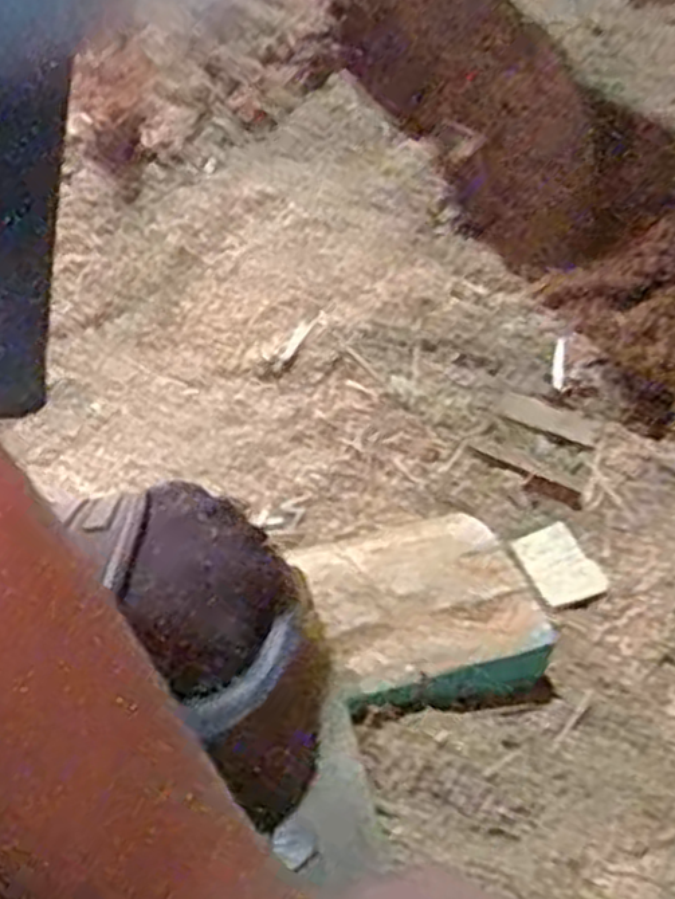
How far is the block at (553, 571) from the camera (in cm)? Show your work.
Opposite edges: (537, 529), (584, 603)
True span ≈ 4.4 cm
Apparent span = √((584 − 537)² + (603 − 529)²) = 88 px
Focal length ≈ 1020 px
Distance from the camera = focal length × true span / apparent span = 1020 × 4.4 / 88 = 51.0 cm
